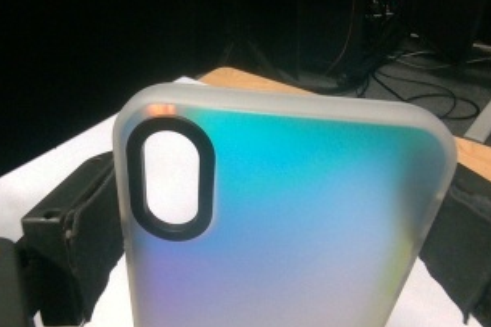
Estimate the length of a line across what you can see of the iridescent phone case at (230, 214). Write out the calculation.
Physical size ~ 6.8 cm
Opposite edges: (119, 214), (437, 214)
Size in the image = 437 - 119 = 318 px
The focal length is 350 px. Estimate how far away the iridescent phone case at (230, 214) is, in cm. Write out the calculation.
Distance = focal length * physical size / size in the image = 350 * 6.8 / 318 = 7.5 cm
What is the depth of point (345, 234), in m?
0.076
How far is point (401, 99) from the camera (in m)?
1.605
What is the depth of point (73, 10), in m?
1.020
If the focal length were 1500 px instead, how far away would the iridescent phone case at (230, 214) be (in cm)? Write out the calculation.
Distance = focal length * physical size / size in the image = 1500 * 6.8 / 318 = 32.1 cm
